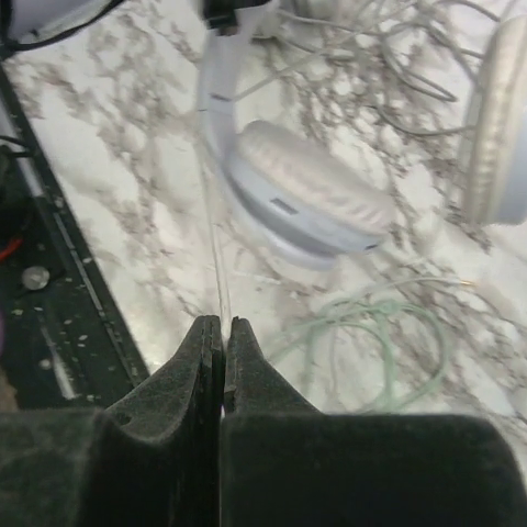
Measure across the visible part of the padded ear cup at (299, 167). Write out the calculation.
Actual span ≈ 8.7 cm
Opposite edges: (242, 133), (390, 223)
Apparent span = √((390 − 242)² + (223 − 133)²) = 173 px
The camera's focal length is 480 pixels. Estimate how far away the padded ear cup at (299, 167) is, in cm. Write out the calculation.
Depth = focal length × actual span ÷ apparent span = 480 × 8.7 ÷ 173 = 24.1 cm
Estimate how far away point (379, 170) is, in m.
0.542
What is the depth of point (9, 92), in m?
0.635
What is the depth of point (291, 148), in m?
0.235
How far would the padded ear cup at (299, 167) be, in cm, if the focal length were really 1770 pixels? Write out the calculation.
Depth = focal length × actual span ÷ apparent span = 1770 × 8.7 ÷ 173 = 89.0 cm
